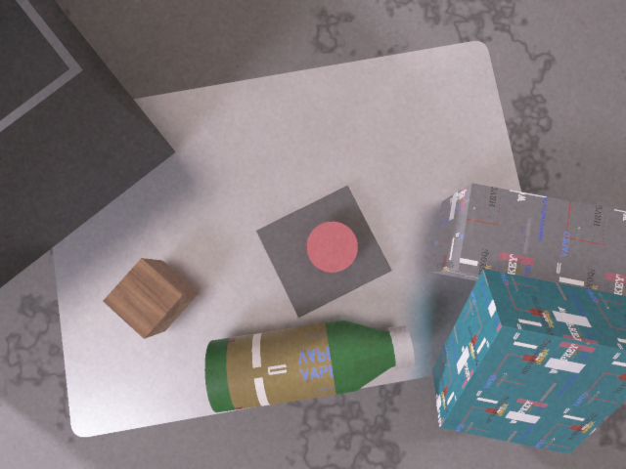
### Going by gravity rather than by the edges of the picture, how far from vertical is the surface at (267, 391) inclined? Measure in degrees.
Roughly 63°.

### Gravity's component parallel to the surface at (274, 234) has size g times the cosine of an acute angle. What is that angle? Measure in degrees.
Roughly 90°.

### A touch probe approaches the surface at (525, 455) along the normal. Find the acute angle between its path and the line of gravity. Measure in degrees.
Roughly 0°.

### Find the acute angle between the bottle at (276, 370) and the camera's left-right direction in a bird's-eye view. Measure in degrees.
Roughly 9°.

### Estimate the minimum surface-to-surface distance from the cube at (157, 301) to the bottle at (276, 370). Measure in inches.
Roughly 1.4 in.

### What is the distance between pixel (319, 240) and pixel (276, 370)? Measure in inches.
Roughly 3.9 in.

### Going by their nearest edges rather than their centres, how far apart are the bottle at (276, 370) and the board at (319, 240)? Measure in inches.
Roughly 0.4 in.

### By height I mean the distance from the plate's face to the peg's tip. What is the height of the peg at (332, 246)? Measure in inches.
Roughly 0.6 in.

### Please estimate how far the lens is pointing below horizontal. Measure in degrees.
Roughly 84°.

